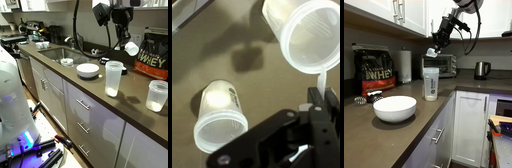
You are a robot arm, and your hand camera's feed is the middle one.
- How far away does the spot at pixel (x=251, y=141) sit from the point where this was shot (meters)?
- I'd say 0.098 m.
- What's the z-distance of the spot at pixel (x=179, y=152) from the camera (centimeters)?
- About 55.4 cm.
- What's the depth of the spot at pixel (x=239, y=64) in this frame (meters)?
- 0.440 m or so.
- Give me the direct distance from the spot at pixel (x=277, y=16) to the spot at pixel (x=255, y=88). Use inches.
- Around 9.4 in.
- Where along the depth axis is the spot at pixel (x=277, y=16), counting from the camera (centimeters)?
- Close to 26.7 cm.
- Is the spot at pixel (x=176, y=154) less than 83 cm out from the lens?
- yes
